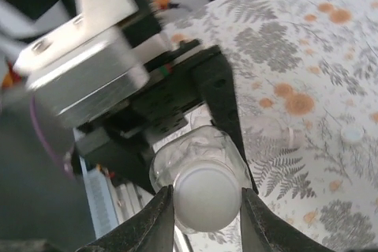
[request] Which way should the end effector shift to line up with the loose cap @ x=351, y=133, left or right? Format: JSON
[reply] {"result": "right"}
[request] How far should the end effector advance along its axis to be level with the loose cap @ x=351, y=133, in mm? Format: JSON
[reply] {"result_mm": 238}
